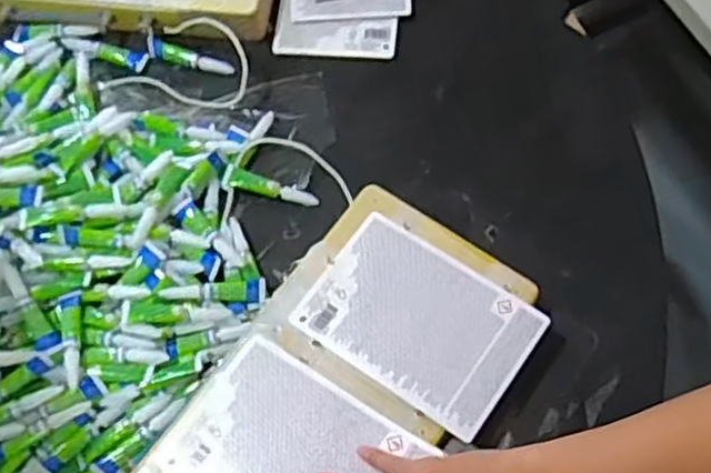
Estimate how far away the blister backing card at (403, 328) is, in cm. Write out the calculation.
Endpoints: (330, 260), (513, 383)
Actual span ~ 17.1 cm
Span in pixels = sqrt((513 - 330)**2 + (383 - 260)**2) = 220 px
Focal length ~ 750 px
Distance from the camera = focal length * actual span / span in pixels = 750 * 17.1 / 220 = 58.3 cm
